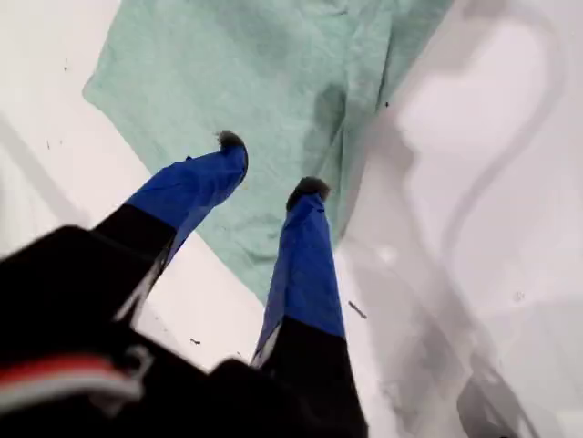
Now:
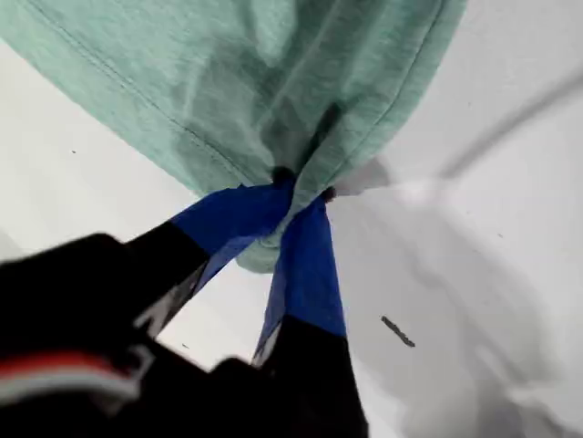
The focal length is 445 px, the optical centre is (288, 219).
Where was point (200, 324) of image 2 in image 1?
[257, 335]
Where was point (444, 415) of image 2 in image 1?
[410, 379]
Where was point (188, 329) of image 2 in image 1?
[247, 341]
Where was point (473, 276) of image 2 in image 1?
[412, 269]
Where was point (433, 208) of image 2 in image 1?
[390, 232]
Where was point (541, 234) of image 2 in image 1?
[437, 240]
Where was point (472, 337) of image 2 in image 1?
[417, 310]
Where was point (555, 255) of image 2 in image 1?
[445, 250]
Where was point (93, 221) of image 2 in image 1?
[201, 264]
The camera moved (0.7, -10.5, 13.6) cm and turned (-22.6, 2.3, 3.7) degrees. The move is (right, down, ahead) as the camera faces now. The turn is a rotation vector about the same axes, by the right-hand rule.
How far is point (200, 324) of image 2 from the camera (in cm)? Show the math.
Same point in image 1: (257, 335)
Lens distortion: small
Corrected for the turn = (257, 335) rotated by (22.6, -2.3, -3.7) degrees = (241, 159)
Disparity in y = 159 - 324 = -165 px
Pixels from centre = 159 - 219 = -60 px
Depth = (focal length * move down - pixels from centre * move ahead) / disparity = (445 * (-10.5) - (-60) * 13.6) / (-165) = (-4672.5 - (-816)) / (-165) = -3856.5 / (-165) = 23.4 cm
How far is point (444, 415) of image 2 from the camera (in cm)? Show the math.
Same point in image 1: (410, 379)
Lens distortion: small
Corrected for the turn = (410, 379) rotated by (22.6, -2.3, -3.7) degrees = (389, 190)
Disparity in y = 190 - 415 = -225 px
Pixels from centre = 190 - 219 = -29 px
Depth = (focal length * move down - pixels from centre * move ahead) / disparity = (445 * (-10.5) - (-29) * 13.6) / (-225) = (-4672.5 - (-394.4)) / (-225) = -4278.1 / (-225) = 19.0 cm
